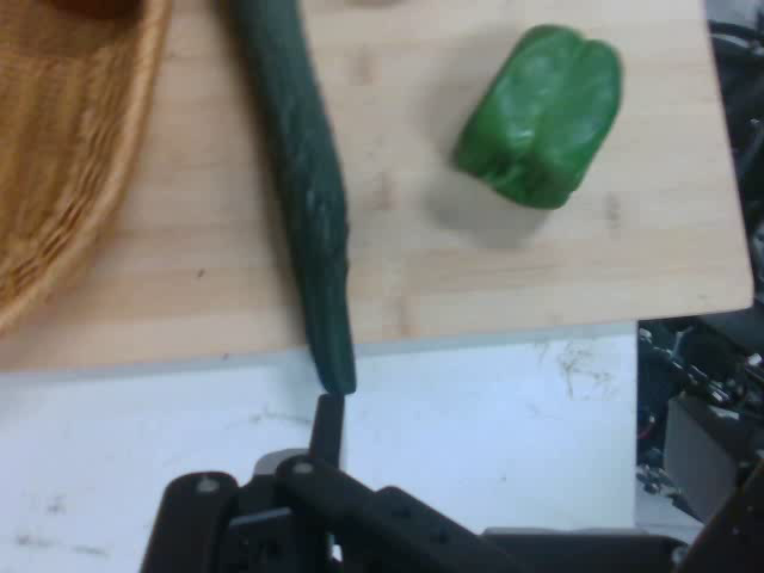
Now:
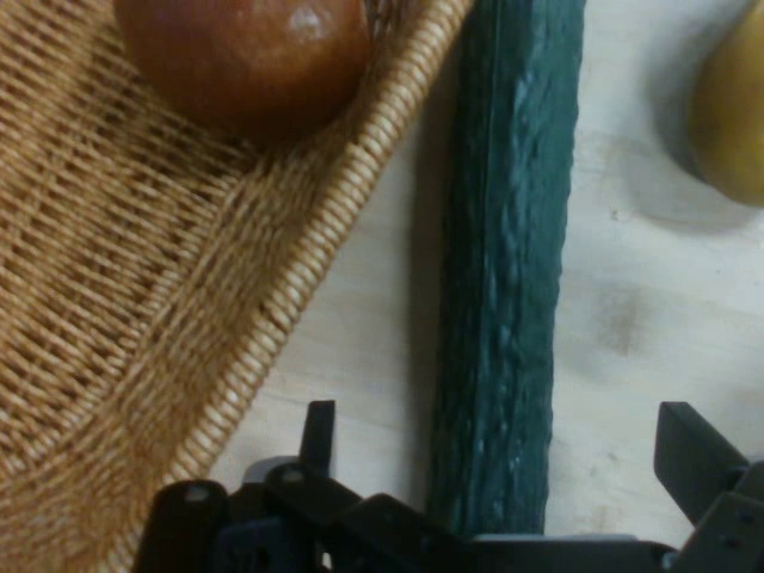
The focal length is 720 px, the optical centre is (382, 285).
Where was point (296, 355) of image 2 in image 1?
[180, 140]
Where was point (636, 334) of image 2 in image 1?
[372, 71]
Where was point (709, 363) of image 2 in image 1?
[417, 74]
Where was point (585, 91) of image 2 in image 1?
out of view
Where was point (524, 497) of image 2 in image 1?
[320, 154]
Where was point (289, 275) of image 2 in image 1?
[142, 42]
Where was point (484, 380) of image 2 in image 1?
[280, 101]
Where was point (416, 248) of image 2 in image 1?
[231, 60]
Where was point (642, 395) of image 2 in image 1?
[386, 103]
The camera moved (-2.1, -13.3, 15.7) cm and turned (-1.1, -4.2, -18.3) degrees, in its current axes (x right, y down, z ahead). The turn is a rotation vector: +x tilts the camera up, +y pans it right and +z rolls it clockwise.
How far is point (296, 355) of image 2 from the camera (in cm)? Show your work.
Same point in image 1: (180, 140)
Lens distortion: small
Corrected for the turn = (180, 140) rotated by (1.1, 4.2, 18.3) degrees = (291, 81)
Parallax in y = 81 - 355 = -274 px
Pixels from centre = 81 - 285 = -204 px
Depth = (focal length × move down - pixels from centre × move ahead) / parallax = (720 × (-13.3) - (-204) × 15.7) / (-274) = (-9576 - (-3202.8)) / (-274) = -6373.2 / (-274) = 23.3 cm
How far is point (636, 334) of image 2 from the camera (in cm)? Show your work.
Same point in image 1: (372, 71)
Lens distortion: small
Corrected for the turn = (372, 71) rotated by (1.1, 4.2, 18.3) degrees = (495, 71)
Parallax in y = 71 - 334 = -263 px
Pixels from centre = 71 - 285 = -214 px
Depth = (focal length × move down - pixels from centre × move ahead) / parallax = (720 × (-13.3) - (-214) × 15.7) / (-263) = (-9576 - (-3359.8)) / (-263) = -6216.2 / (-263) = 23.6 cm
